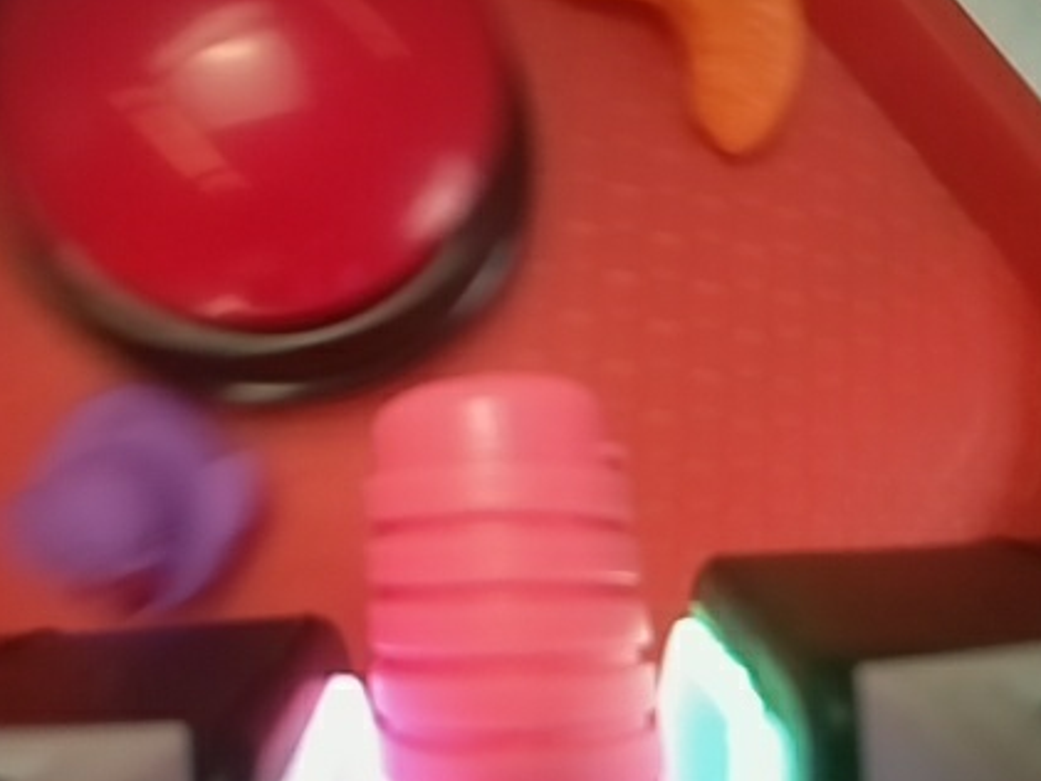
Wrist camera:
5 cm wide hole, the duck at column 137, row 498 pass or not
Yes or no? Yes.
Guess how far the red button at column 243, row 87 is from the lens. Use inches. 4.4 in.
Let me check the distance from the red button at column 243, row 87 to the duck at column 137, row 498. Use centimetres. 5.9 cm.
